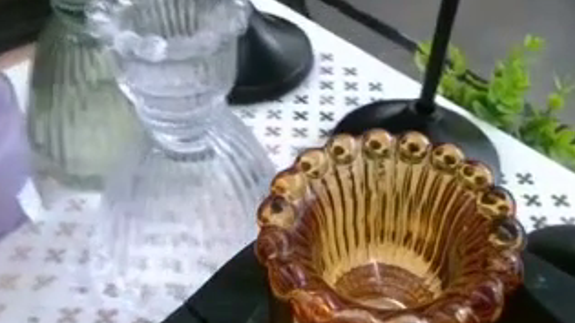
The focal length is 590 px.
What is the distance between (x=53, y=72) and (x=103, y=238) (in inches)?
2.42

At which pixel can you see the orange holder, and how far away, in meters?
(387,276), 0.103 meters

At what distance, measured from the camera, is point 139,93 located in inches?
6.11

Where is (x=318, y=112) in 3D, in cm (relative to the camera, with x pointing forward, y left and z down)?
(26.2, -1.4, -2.2)

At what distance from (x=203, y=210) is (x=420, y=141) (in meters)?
0.105

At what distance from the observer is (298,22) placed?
0.316 metres

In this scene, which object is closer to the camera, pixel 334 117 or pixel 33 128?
pixel 33 128

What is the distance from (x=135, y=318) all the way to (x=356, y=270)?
0.104 metres

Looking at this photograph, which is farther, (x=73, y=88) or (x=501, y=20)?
(x=501, y=20)

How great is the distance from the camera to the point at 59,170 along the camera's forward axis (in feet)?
0.732

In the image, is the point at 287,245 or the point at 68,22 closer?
the point at 287,245

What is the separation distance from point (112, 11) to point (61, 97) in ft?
0.251

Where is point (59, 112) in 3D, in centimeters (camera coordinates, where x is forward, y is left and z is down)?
(21.8, 8.1, -1.8)

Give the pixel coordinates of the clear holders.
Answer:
(170, 150)

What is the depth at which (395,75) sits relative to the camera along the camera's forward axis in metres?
0.283

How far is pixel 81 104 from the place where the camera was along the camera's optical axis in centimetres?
21.5

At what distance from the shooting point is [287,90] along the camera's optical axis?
0.270 m

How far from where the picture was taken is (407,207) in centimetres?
10.0

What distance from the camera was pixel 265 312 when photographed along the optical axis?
0.075 m
